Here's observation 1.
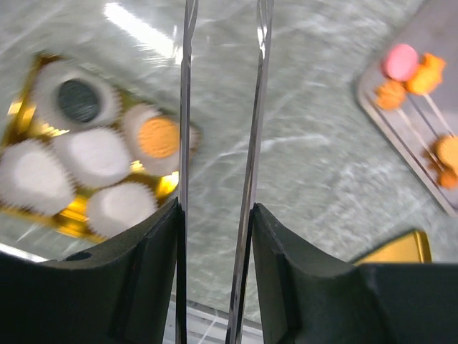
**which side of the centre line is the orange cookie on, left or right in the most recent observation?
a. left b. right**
a. left

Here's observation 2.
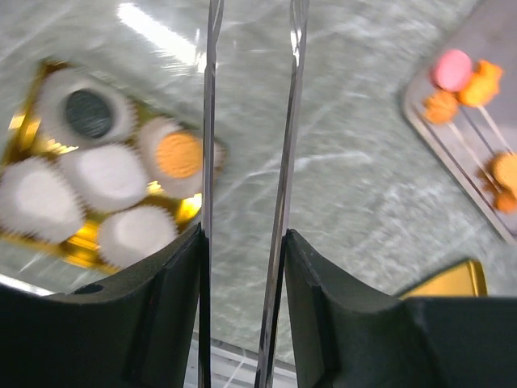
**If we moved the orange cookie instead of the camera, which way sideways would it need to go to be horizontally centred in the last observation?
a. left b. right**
b. right

